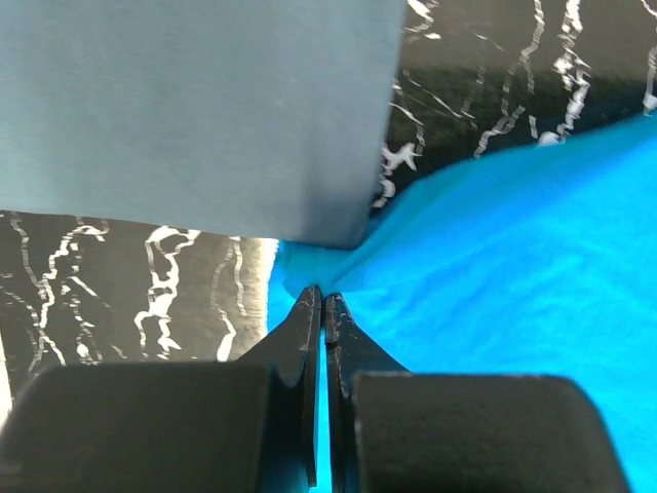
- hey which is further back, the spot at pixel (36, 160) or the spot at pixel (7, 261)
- The spot at pixel (7, 261)
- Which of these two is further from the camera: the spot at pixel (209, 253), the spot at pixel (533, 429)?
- The spot at pixel (209, 253)
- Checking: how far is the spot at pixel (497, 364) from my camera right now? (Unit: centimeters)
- About 25.2 cm
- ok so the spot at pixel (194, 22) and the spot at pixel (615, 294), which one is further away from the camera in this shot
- The spot at pixel (615, 294)
